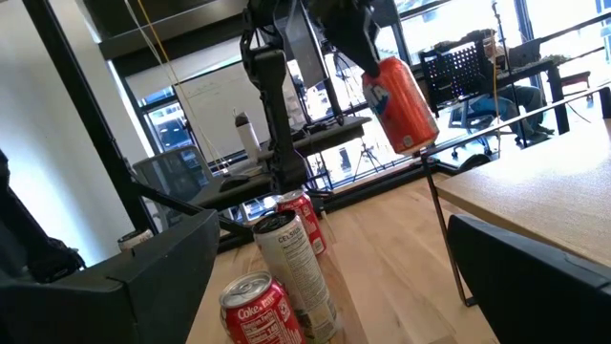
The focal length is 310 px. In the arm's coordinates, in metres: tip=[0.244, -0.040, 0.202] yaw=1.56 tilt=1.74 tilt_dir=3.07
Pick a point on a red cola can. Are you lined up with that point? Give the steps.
Red cola can: at (391, 90)
Spot straight below the gripper: below the picture
Gap right in the picture ≈ 0.106 m
Gap up in the picture ≈ 0.294 m
Picture right, in the arm's axes = (cos(yaw), sin(yaw)) = (cos(1.56), sin(1.56)) = (0.011, 1.000)
Picture up, in the arm's axes = (-sin(yaw), cos(yaw)) = (-1.000, 0.011)
Move = gap right * picture right + gap up * picture up = 0.106 * (0.011, 1.000) + 0.294 * (-1.000, 0.011) = (-0.293, 0.109) m
Goal = tip + move = (0.244, -0.040) + (-0.293, 0.109) = (-0.049, 0.069) m
Length of the move = sqrt((-0.293)^2 + 0.109^2) = 0.313 m
Lined up (within 0.02 m)? 0.313 >= 0.02, so no
